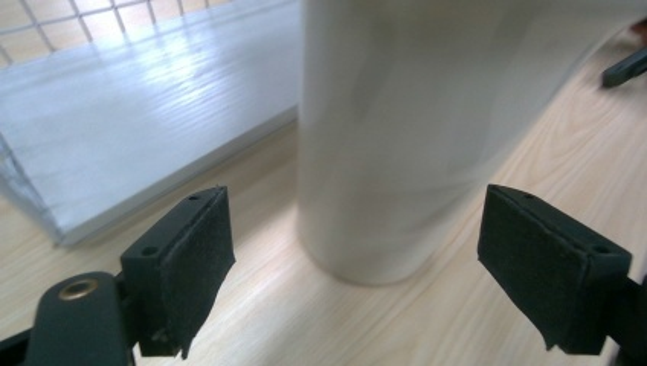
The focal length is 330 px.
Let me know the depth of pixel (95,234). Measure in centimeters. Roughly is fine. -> 17 cm
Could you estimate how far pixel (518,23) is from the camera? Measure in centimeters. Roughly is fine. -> 7 cm
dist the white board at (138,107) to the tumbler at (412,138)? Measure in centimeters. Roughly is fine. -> 20 cm
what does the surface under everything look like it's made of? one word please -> wood
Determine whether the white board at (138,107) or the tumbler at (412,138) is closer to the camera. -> the tumbler
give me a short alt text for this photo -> gripper facing a pale rounded object
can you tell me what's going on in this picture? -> a dark two-fingered gripper is close to a smooth, pale, rounded object on a light surface, with a flat greyish-white slab and some wire grid behind it.
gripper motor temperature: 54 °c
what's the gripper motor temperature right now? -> the gripper motor is at 54 °c.
